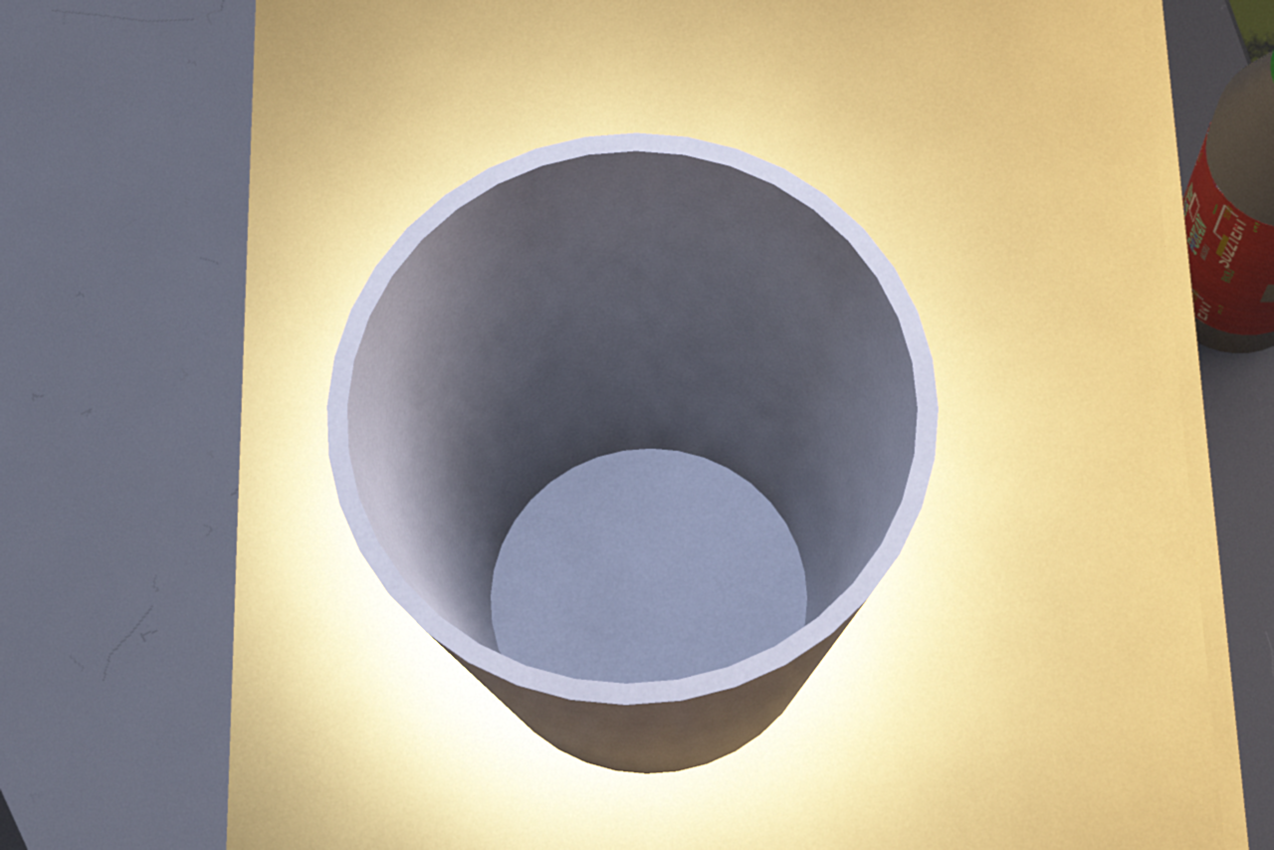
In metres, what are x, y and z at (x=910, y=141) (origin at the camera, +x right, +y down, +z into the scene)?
(0.052, -0.054, 0.509)

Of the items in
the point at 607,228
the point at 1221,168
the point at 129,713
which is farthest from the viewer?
the point at 129,713

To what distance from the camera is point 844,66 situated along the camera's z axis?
515 millimetres

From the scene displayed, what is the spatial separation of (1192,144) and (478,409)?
18.40 inches

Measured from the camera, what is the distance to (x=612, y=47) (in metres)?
0.52

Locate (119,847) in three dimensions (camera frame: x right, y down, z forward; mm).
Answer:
(-151, 123, 784)

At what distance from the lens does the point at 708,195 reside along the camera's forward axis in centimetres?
41.0

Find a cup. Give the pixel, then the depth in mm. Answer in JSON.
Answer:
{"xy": [634, 438], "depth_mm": 481}

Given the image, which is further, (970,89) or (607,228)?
(970,89)

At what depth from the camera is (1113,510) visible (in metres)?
0.48

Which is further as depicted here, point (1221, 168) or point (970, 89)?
point (1221, 168)

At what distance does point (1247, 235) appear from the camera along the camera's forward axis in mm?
757

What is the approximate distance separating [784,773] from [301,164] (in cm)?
14.9

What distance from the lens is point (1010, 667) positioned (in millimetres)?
472

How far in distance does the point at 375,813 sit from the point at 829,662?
0.08 meters

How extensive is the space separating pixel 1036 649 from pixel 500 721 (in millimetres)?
95

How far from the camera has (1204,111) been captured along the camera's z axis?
86.0cm

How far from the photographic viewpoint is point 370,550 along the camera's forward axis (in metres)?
0.38
